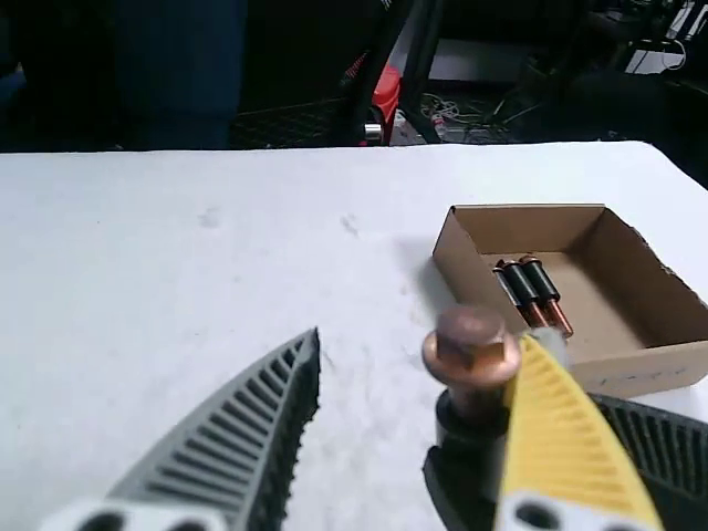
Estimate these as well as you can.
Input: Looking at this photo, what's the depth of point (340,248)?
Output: roughly 385 millimetres
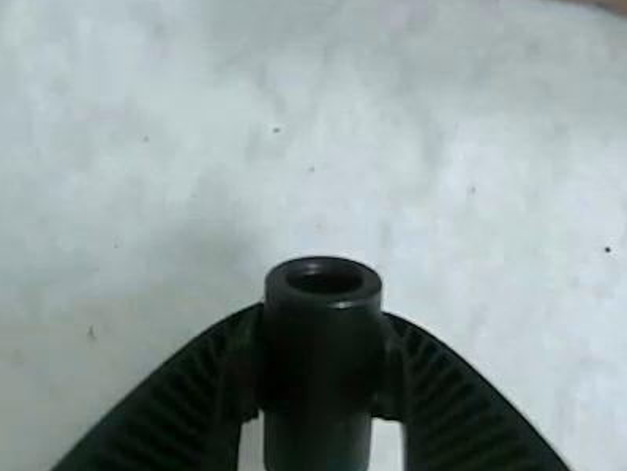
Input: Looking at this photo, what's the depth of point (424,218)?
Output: roughly 148 millimetres
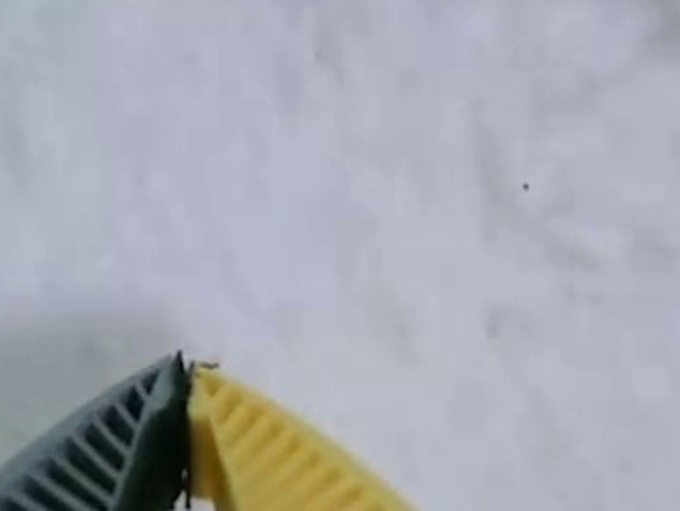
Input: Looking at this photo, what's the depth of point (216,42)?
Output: roughly 149 millimetres
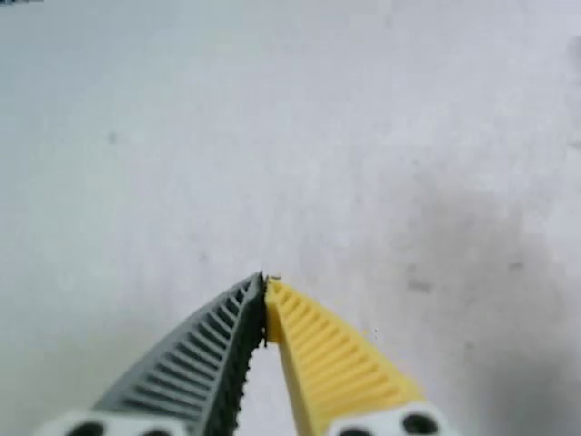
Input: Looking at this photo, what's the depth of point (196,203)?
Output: roughly 288 millimetres
